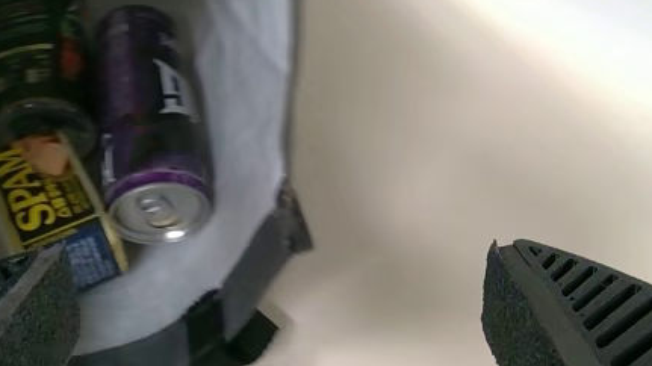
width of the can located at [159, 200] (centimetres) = 6
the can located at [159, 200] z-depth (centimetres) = 32
